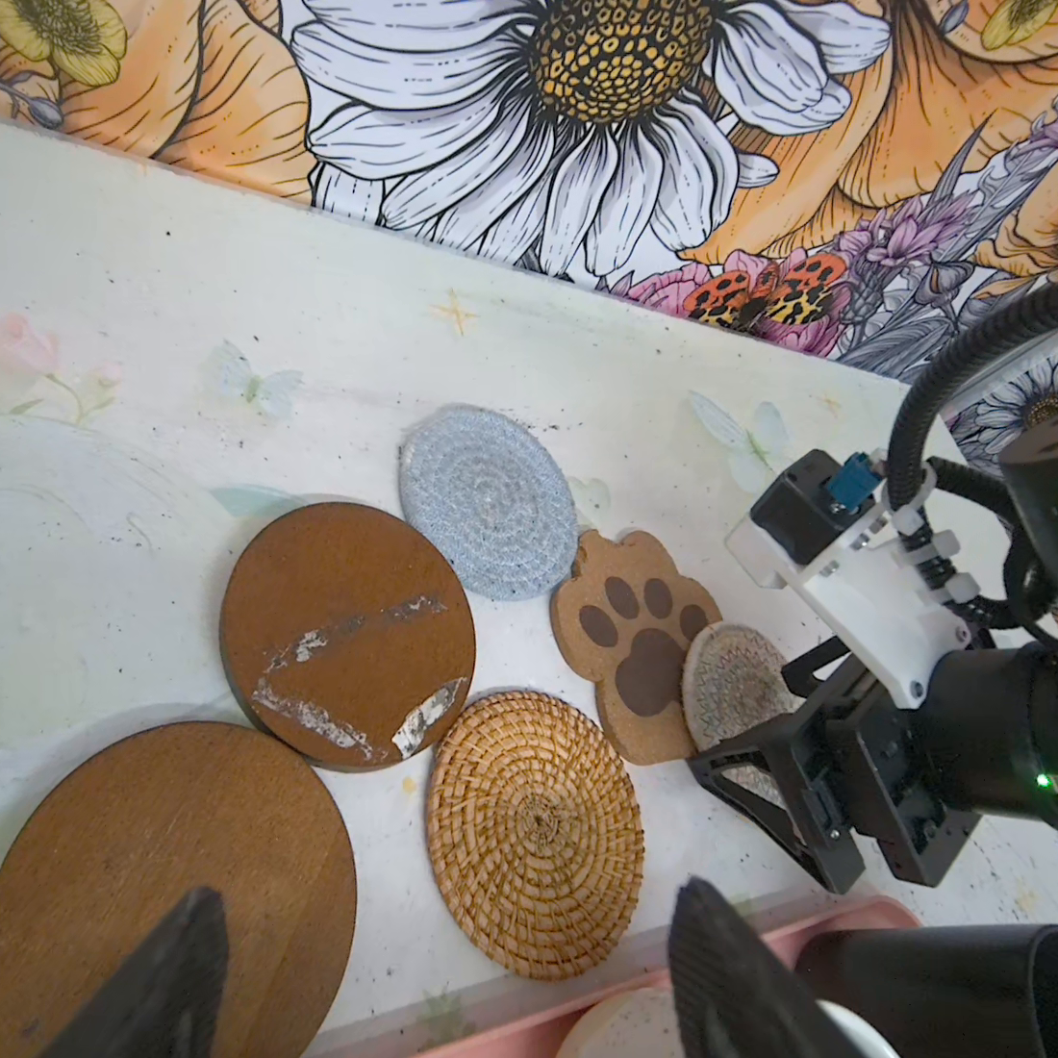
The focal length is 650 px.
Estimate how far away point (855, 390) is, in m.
0.611
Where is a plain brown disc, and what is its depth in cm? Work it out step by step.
Pixel: (164, 819)
Endpoints: (0, 868), (346, 961)
Apparent size = √((346 − 0)² + (961 − 868)²) = 358 px
Actual size ≈ 10.8 cm
Distance from the camera = focal length × actual size ÷ apparent size = 650 × 10.8 ÷ 358 = 19.6 cm
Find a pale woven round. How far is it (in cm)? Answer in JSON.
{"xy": [530, 807], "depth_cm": 27.8}
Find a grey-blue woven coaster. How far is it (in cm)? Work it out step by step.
Pixel: (486, 498)
Endpoints: (423, 423), (560, 581)
Apparent size = √((560 − 423)² + (581 − 423)²) = 209 px
Actual size ≈ 10.6 cm
Distance from the camera = focal length × actual size ÷ apparent size = 650 × 10.6 ÷ 209 = 33.0 cm
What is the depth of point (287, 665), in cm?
25.1
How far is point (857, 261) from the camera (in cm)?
54.9
